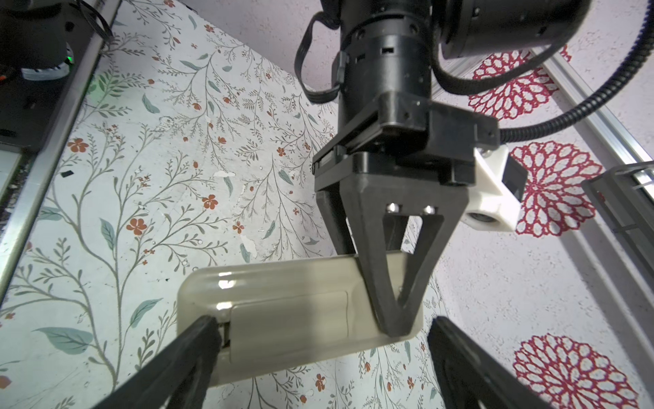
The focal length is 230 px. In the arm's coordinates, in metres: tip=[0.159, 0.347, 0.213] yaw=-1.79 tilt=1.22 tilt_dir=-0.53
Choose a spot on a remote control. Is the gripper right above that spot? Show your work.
Remote control: pixel (283, 283)
Spot straight below the gripper: (294, 335)
Gap right in the image ~ -0.012 m
Gap up in the image ~ 0.020 m
Image right, in the arm's axes = (cos(yaw), sin(yaw)) = (cos(-1.79), sin(-1.79)) = (-0.217, -0.976)
Image up, in the arm's axes = (-sin(yaw), cos(yaw)) = (0.976, -0.217)
Move = gap right * image right + gap up * image up = -0.012 * (-0.217, -0.976) + 0.020 * (0.976, -0.217) = (0.022, 0.007) m
Target = tip + move = (0.159, 0.347) + (0.022, 0.007) = (0.181, 0.354) m
Distance to move = sqrt(0.022**2 + 0.007**2) = 0.023 m
Lined up (within 0.02 m)? 0.023 >= 0.02, so no
